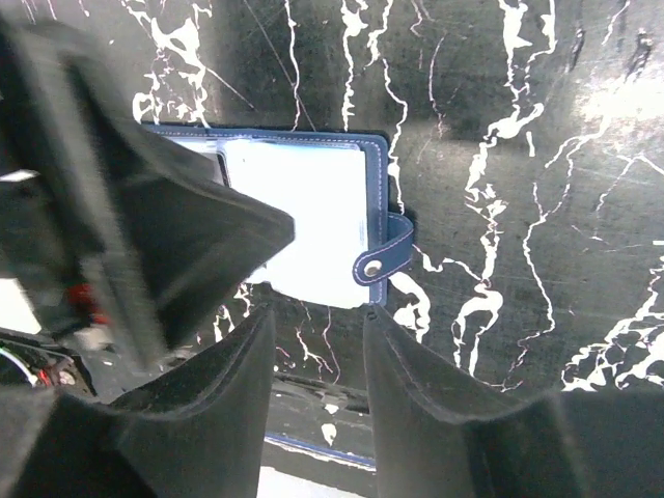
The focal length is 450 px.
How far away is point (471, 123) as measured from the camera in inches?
7.95

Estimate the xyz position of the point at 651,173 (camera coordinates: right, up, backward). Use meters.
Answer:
(0.133, 0.031, -0.189)

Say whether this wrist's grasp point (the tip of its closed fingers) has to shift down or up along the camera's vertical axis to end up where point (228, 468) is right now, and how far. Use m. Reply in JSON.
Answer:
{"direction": "down", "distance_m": 0.018}

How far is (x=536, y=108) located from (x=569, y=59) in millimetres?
21

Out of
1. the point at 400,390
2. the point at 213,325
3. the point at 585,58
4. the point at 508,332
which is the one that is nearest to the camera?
the point at 400,390

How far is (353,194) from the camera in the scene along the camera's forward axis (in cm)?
23.5

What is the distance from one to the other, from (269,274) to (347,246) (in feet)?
0.201

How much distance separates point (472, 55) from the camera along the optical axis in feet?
0.613

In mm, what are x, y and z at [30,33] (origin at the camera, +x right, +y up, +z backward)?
(-63, 45, -92)

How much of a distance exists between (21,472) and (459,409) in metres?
0.053

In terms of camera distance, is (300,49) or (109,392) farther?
(109,392)

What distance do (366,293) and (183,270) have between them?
143 mm

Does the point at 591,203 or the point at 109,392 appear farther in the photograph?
the point at 109,392

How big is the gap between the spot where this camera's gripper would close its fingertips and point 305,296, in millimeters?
144

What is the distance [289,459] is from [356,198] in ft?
0.973

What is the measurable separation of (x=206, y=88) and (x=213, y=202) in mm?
116

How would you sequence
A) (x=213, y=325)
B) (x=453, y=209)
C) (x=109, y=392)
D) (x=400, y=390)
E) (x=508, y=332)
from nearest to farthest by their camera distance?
(x=400, y=390) → (x=453, y=209) → (x=508, y=332) → (x=213, y=325) → (x=109, y=392)

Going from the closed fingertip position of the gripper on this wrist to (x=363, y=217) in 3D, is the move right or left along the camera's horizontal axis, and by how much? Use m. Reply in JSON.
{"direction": "right", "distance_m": 0.022}

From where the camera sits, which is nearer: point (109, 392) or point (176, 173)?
point (176, 173)

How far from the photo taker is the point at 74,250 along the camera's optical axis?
0.403 ft

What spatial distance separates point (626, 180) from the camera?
0.633 feet

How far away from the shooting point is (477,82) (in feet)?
0.629

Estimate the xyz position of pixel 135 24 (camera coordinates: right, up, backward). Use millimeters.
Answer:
(-102, 116, -230)

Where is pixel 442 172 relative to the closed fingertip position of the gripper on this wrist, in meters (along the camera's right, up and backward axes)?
(0.058, 0.057, -0.069)

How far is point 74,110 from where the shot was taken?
0.099m

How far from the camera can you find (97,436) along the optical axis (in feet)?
0.131

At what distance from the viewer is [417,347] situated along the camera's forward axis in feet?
0.341
